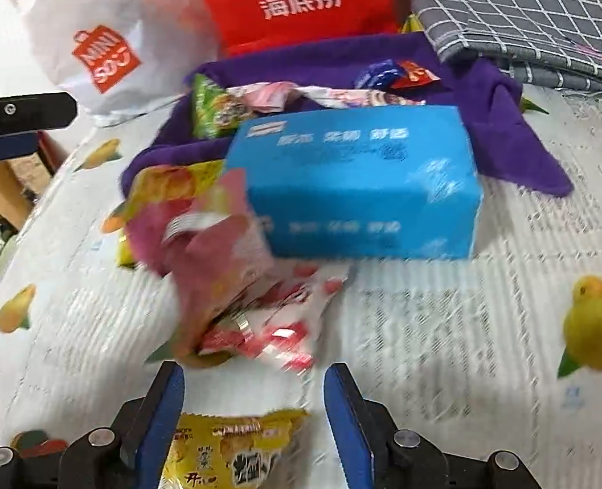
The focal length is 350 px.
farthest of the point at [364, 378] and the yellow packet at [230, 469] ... point at [364, 378]
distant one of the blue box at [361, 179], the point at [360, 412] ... blue box at [361, 179]
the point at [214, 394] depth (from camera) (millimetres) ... 179
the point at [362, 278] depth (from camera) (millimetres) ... 209
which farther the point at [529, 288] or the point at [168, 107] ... point at [168, 107]
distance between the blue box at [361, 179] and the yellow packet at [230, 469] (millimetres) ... 148
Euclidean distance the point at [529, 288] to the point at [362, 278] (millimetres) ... 106
